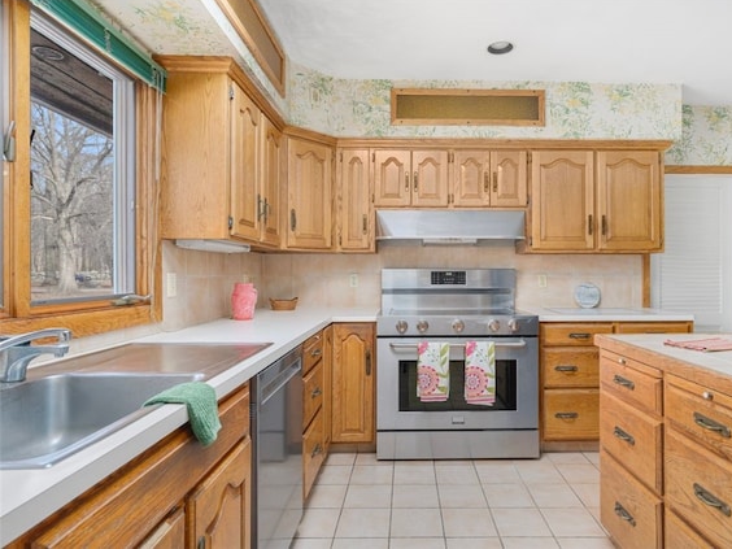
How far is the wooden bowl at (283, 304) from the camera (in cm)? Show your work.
Endpoints: (270, 304), (297, 303)
Real span ≈ 18.8 cm
Span in pixels = sqrt((297 - 270)^2 + (304 - 303)^2) = 27 px
Focal length ≈ 440 px
Depth = focal length * real span / span in pixels = 440 * 18.8 / 27 = 306.4 cm
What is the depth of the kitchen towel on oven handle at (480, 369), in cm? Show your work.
Endpoints: (480, 341), (480, 405)
Real span ≈ 39.0 cm
Span in pixels = 405 - 341 = 64 px
Depth = focal length * real span / span in pixels = 440 * 39.0 / 64 = 268.1 cm
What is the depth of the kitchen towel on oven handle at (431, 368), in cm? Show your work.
Endpoints: (433, 341), (433, 402)
Real span ≈ 36.7 cm
Span in pixels = 402 - 341 = 61 px
Depth = focal length * real span / span in pixels = 440 * 36.7 / 61 = 264.7 cm
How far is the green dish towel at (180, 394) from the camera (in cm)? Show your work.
Endpoints: (149, 398), (215, 440)
Real span ≈ 16.9 cm
Span in pixels = sqrt((215 - 149)^2 + (440 - 398)^2) = 78 px
Depth = focal length * real span / span in pixels = 440 * 16.9 / 78 = 95.3 cm
